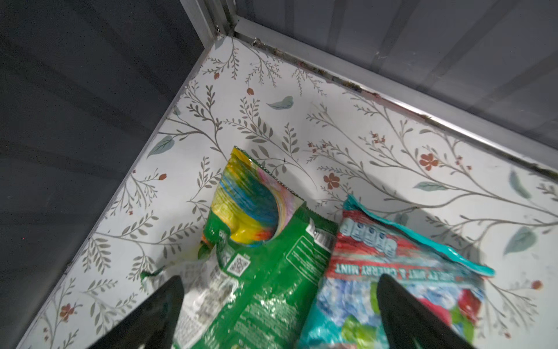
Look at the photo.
With the origin at the teal packet @ column 350, row 294 and x increasing to the left in the image, is the green packet @ column 265, row 272's x coordinate positive or negative?

positive

For a person facing the camera, which one is on their right, the green packet @ column 265, row 272 or the teal packet @ column 350, row 294?

the green packet

